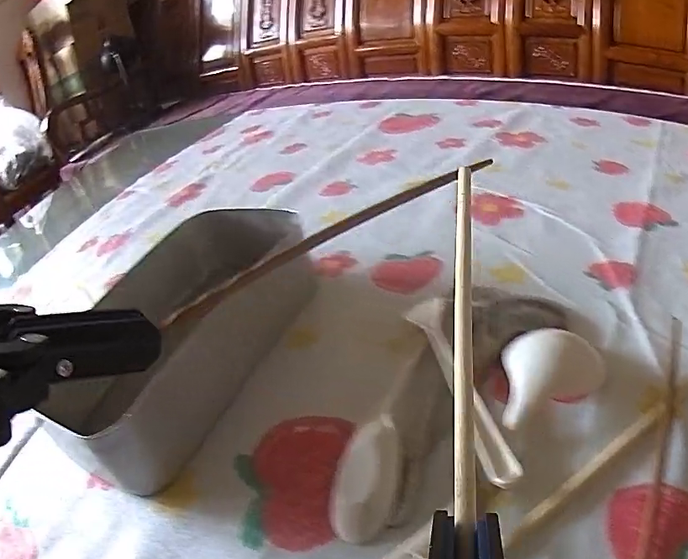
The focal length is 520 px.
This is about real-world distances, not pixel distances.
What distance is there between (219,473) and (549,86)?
1140mm

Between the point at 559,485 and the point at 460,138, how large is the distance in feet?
1.457

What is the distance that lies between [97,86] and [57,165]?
336 mm

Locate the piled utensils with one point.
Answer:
(469, 391)

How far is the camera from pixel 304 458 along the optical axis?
253 millimetres

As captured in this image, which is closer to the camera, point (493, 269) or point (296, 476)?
point (296, 476)

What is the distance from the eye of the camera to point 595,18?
1.048 metres

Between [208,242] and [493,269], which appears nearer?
[493,269]

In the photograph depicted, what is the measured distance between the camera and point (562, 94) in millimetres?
1021

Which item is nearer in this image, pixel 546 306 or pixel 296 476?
pixel 296 476

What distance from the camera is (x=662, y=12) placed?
94.5 cm

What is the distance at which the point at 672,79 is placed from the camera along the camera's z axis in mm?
988

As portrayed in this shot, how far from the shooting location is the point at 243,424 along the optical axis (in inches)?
11.19

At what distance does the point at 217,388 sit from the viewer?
29.0cm

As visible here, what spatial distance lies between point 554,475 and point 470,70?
1.293m

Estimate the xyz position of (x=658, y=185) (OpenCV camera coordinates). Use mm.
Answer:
(278, -102, 411)

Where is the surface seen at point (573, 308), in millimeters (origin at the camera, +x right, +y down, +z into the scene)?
(140, 15, 297)

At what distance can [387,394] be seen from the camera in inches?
10.85
